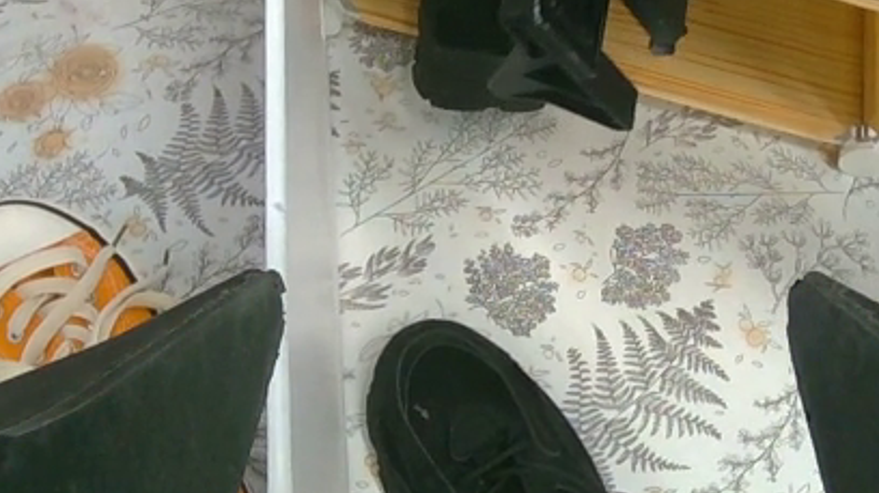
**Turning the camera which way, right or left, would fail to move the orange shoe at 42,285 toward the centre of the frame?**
right

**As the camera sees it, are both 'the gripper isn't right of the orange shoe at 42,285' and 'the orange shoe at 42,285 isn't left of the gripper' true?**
no

